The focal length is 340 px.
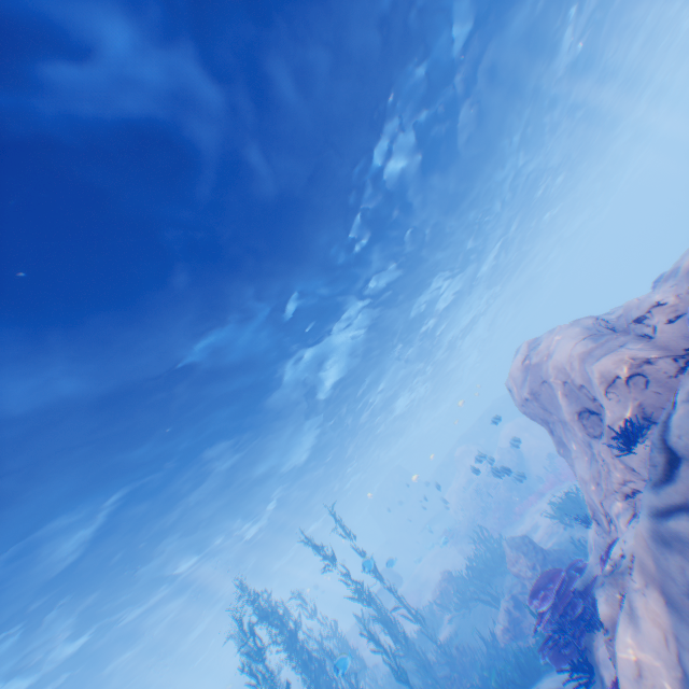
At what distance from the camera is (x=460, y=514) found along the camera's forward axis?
3197 cm

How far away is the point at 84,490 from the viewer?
10.9 m

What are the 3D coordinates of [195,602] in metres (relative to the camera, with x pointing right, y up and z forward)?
(-11.23, -19.42, 25.95)

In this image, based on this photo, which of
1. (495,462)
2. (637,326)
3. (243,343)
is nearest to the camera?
(637,326)

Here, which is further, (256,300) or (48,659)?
(48,659)

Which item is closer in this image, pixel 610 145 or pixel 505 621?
pixel 505 621

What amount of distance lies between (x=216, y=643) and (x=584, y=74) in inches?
2478

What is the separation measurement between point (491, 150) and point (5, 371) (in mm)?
20165

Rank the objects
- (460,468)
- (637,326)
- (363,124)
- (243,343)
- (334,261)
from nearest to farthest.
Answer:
(637,326) → (363,124) → (243,343) → (334,261) → (460,468)

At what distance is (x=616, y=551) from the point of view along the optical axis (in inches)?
219

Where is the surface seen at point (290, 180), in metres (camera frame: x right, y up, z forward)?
(-1.51, 4.55, 9.55)

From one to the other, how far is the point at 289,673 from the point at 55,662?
85.3 feet

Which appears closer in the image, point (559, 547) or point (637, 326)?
point (637, 326)

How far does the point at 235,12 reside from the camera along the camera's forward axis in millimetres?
6441

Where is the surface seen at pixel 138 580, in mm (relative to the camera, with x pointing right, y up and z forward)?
(-10304, -11811, 17219)

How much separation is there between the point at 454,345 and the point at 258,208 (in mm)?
32384

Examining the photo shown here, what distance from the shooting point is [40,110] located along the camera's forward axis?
17.7 ft

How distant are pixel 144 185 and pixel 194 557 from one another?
846 inches

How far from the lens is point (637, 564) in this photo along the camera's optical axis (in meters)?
4.00

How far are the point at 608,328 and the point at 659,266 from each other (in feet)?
253

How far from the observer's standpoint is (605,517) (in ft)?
23.7

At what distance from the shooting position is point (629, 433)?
5711 millimetres

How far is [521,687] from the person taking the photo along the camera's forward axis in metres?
9.45
